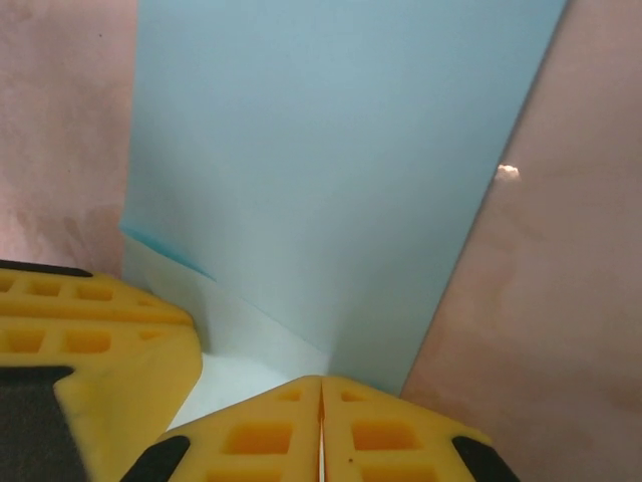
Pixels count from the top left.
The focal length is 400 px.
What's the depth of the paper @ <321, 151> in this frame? about 0.082 metres
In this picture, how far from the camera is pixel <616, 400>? about 0.065 metres
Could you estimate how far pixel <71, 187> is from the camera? about 0.133 metres
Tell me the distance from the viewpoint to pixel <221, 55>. about 0.090 metres
